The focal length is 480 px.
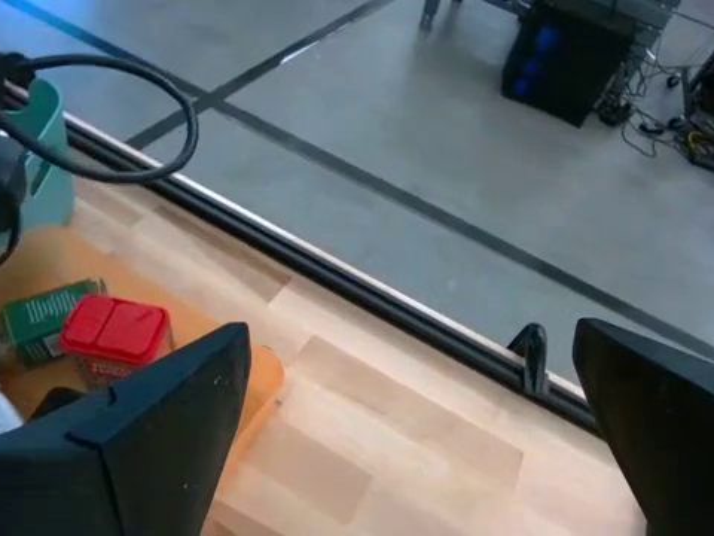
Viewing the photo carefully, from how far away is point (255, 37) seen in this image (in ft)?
8.16

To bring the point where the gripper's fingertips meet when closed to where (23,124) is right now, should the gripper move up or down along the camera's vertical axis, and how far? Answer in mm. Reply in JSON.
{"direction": "up", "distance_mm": 159}

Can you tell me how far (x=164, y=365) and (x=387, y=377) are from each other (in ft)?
1.28

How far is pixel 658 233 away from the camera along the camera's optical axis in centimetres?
205.4

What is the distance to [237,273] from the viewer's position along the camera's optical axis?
1.657 ft

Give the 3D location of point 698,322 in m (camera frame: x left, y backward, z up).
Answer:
(-1.282, -1.755, -0.204)

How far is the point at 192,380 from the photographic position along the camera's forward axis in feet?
0.27

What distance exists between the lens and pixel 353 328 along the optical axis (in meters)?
0.49

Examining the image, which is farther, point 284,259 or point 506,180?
point 506,180

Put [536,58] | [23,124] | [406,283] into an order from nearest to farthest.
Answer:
[23,124] < [406,283] < [536,58]

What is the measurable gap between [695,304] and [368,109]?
1603 millimetres

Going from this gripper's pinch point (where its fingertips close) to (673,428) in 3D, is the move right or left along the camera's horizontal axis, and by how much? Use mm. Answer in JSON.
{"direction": "right", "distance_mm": 39}

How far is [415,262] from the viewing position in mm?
1721

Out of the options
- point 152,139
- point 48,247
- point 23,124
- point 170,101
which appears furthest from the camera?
point 170,101

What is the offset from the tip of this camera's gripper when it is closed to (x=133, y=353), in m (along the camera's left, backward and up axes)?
(0.172, -0.239, -0.042)

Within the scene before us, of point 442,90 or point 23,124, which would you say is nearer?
point 23,124

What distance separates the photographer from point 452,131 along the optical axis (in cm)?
227.0

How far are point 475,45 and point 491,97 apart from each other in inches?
21.55

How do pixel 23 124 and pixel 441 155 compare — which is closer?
pixel 23 124

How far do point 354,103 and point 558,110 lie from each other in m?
1.08

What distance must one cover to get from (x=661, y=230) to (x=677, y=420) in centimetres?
238.2

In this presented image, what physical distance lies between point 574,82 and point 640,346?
2.63m

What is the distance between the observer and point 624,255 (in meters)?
1.93

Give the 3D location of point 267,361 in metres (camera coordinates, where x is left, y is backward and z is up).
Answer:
(0.082, -0.449, -0.085)

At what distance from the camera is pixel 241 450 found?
1.305 ft

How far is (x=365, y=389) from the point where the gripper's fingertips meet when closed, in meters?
0.35

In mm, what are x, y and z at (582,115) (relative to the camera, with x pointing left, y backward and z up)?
(-1157, -2426, 783)
